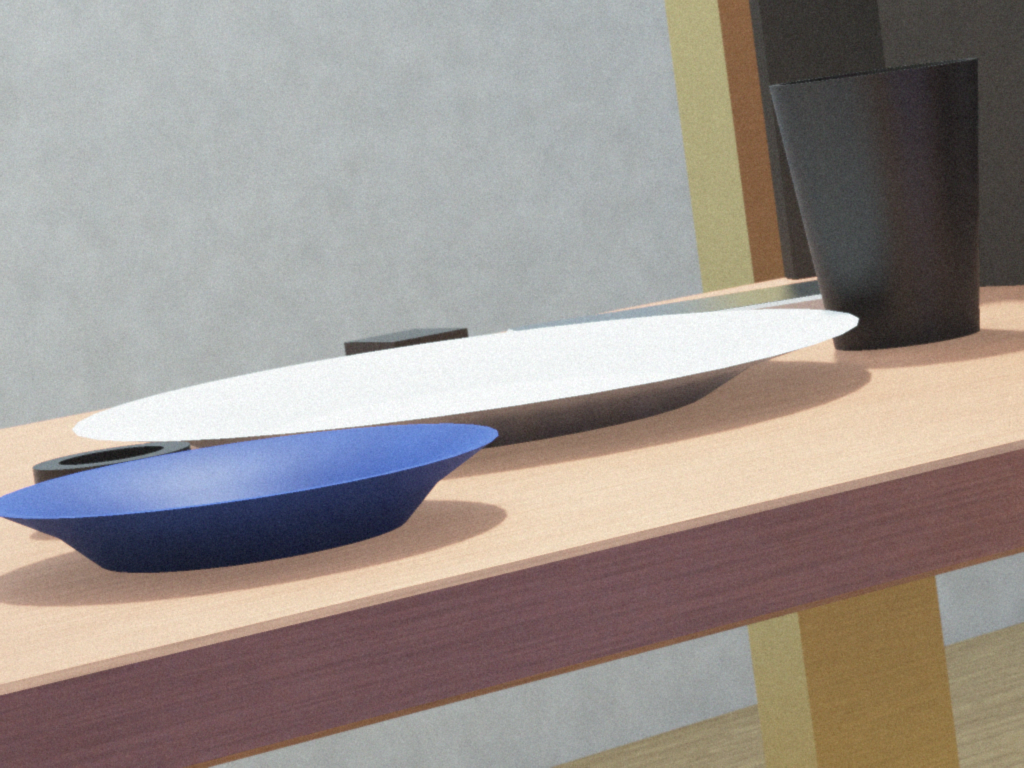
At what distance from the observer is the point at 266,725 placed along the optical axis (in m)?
0.77

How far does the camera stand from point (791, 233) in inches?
59.68

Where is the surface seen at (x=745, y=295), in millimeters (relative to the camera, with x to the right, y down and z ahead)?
(98, -37, 1396)

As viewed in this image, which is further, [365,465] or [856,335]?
[856,335]

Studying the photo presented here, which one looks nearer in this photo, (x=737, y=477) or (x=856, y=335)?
(x=737, y=477)

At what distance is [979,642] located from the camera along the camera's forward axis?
5.52 metres

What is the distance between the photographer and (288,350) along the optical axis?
4.74m

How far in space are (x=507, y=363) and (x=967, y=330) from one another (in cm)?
16.8

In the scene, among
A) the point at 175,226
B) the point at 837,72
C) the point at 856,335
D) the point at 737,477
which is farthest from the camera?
the point at 175,226

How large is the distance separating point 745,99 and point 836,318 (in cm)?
140.7

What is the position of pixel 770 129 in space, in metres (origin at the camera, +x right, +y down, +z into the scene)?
(0.118, -0.116, 1.518)

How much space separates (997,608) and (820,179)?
4.51 metres

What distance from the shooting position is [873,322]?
46.55 inches

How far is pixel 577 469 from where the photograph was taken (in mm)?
967

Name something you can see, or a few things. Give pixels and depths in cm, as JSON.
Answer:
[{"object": "plate", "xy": [241, 478], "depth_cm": 96.0}]

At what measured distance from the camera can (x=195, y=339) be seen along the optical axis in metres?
4.64

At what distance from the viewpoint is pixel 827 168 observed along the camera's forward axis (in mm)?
1176

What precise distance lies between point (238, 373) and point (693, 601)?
387.3cm
